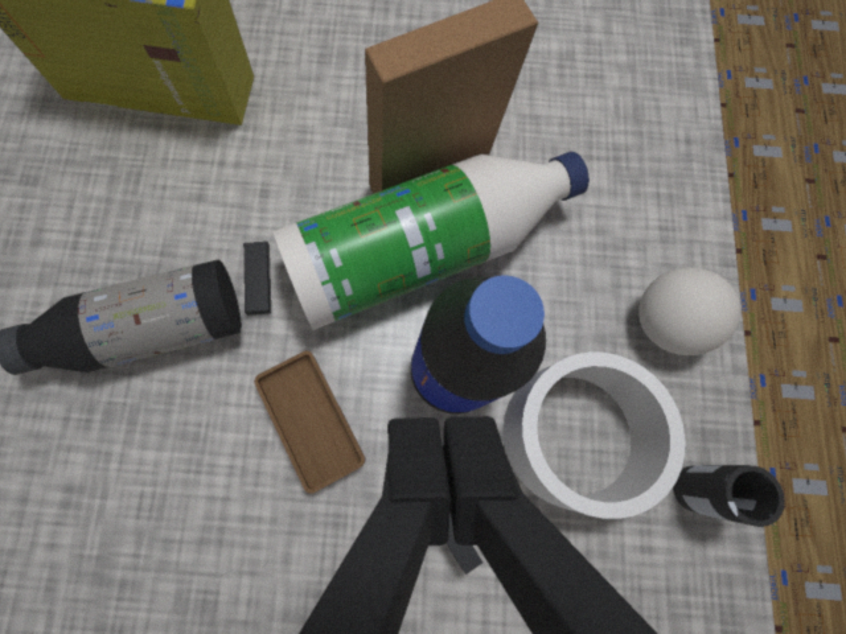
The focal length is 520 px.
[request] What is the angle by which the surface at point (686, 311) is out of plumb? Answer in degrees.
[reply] 55 deg
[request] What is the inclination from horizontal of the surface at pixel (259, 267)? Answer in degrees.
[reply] 1 deg
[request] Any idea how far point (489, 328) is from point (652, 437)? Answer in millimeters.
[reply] 176 millimeters
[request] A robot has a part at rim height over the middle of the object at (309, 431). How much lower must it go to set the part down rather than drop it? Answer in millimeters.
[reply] 8 millimeters
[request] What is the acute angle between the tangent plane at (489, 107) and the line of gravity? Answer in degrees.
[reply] 0 deg
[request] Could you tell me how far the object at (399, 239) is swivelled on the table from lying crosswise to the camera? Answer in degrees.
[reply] 24 deg
